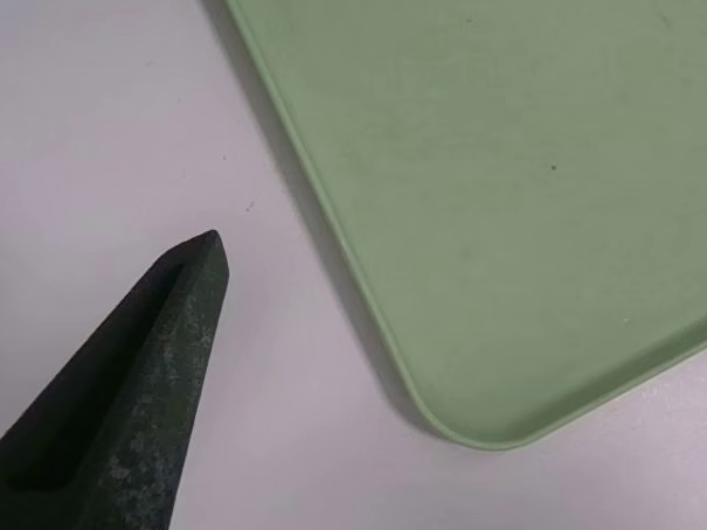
What is the distance between the camera and the point at (x=206, y=124) (inches)?
=> Somewhere near 11.0 in.
Between the point at (x=547, y=41) and the point at (x=347, y=438), what's the distance (inches)?
=> Best guess: 6.7 in.
If I'm looking through this camera, how far away is the point at (x=347, y=438) (inches)?
=> The depth is 10.6 in.
What depth does the camera see the point at (x=663, y=48) at (inches)?
=> Close to 11.5 in.
How much is the distance from the point at (x=504, y=438) to the point at (x=494, y=320) (inches)?
=> About 1.7 in.
What is the true 3D distance from the point at (x=289, y=431) to the point at (x=206, y=124) (inches)?
=> 4.5 in or so.
What's the range from the camera to the point at (x=289, y=431) (inches)?
=> Roughly 10.6 in from the viewpoint.
i need the depth for the point at (x=547, y=41)
(in inches)
=> Approximately 11.4 in.
